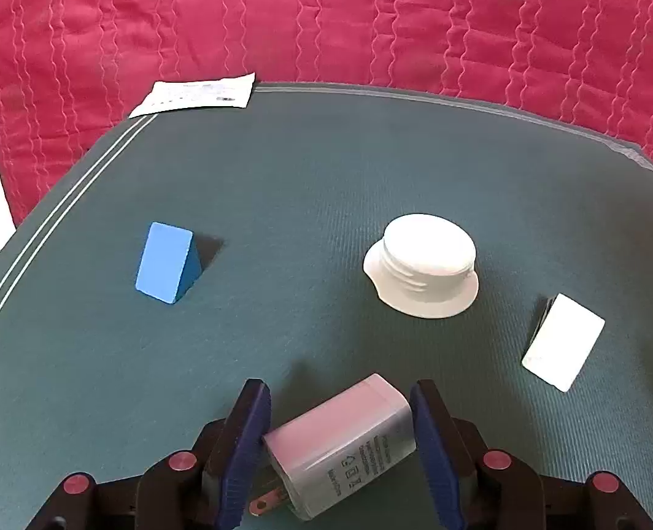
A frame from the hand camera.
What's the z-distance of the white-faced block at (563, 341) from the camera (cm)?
15.3
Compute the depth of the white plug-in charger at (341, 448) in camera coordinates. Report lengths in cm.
9.4
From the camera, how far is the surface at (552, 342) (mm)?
155
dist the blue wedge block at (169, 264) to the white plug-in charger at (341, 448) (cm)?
13.1
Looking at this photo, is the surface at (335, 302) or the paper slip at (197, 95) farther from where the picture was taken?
paper slip at (197, 95)
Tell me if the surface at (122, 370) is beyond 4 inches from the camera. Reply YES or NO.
YES
